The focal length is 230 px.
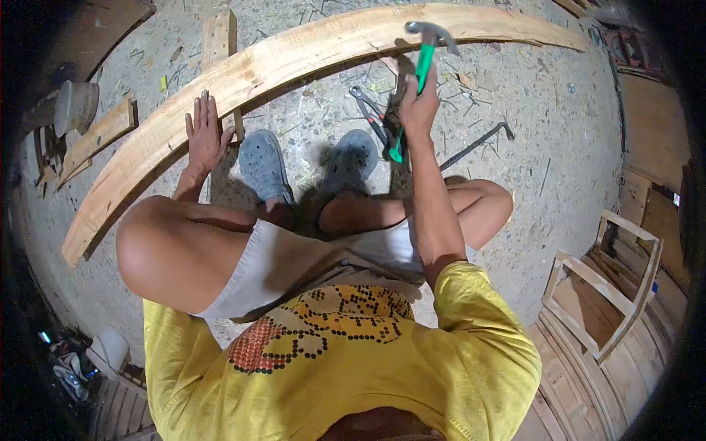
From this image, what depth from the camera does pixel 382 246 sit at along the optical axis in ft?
1.542

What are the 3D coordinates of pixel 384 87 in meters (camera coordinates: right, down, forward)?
(0.086, -0.355, 0.542)

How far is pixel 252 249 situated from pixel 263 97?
42.6cm

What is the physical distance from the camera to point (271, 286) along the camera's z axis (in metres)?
0.315

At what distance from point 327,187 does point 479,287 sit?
41.1 cm

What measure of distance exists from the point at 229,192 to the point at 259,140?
7.57 inches

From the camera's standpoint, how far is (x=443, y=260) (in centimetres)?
35.7

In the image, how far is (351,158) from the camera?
1.716ft

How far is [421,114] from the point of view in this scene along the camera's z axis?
0.378 metres

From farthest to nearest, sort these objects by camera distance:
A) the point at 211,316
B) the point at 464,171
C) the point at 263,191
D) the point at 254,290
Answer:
the point at 464,171 → the point at 263,191 → the point at 254,290 → the point at 211,316

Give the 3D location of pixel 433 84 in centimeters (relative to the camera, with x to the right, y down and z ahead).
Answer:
(15.7, -25.9, 36.6)

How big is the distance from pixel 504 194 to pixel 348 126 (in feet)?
1.441

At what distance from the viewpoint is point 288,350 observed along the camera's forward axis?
0.209 metres

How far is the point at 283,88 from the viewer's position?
507mm

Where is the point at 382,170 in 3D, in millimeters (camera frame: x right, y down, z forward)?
(83, -131, 632)

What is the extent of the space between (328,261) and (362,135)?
31.2cm

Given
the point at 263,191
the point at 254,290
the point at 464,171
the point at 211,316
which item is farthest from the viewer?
the point at 464,171

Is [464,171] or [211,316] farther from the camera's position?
[464,171]

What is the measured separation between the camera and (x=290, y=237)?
37.5 centimetres

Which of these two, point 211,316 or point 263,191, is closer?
point 211,316

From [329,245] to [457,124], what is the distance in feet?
1.744

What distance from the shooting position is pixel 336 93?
534mm
